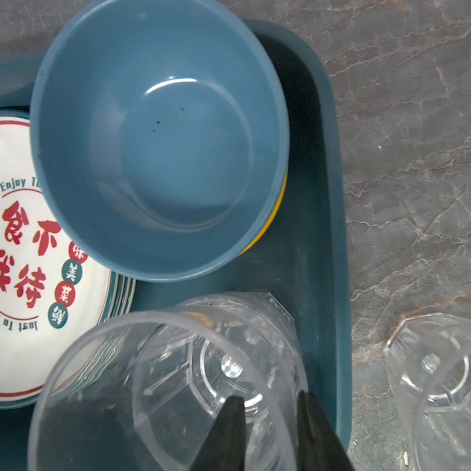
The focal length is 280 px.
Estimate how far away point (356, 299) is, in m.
0.21
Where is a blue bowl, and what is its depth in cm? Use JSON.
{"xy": [160, 123], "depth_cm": 15.7}
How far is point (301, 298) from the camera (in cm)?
20.9
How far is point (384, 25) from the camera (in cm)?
20.9
